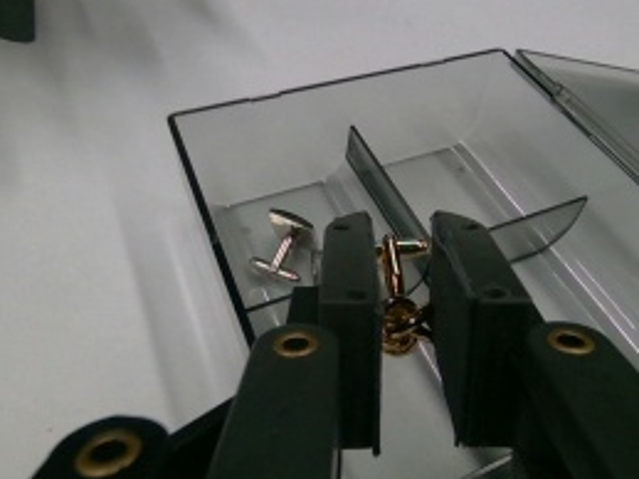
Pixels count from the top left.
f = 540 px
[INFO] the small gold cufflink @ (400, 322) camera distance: 9.2 cm
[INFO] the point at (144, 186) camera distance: 20.5 cm
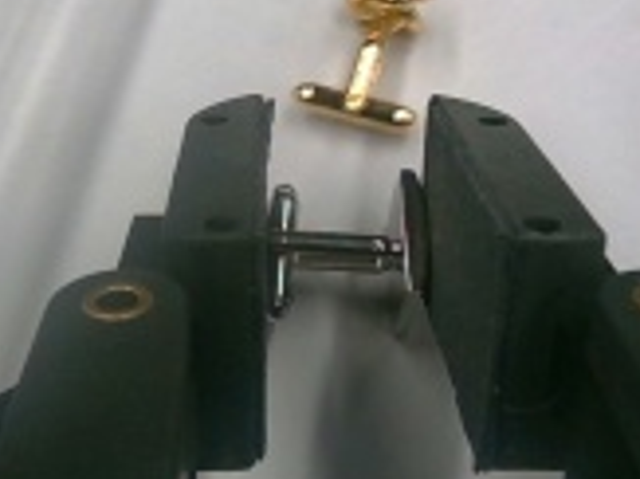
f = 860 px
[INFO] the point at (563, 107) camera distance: 12.6 cm
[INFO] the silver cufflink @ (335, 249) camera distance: 10.2 cm
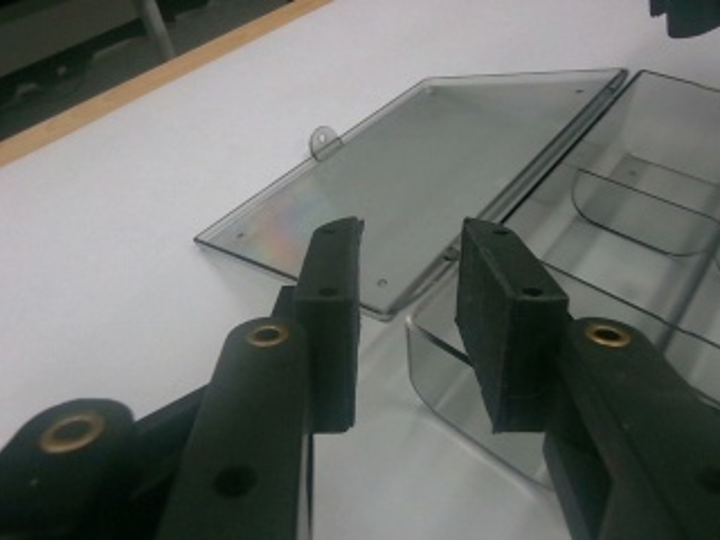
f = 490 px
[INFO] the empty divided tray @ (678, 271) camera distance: 19.4 cm
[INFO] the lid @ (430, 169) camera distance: 25.6 cm
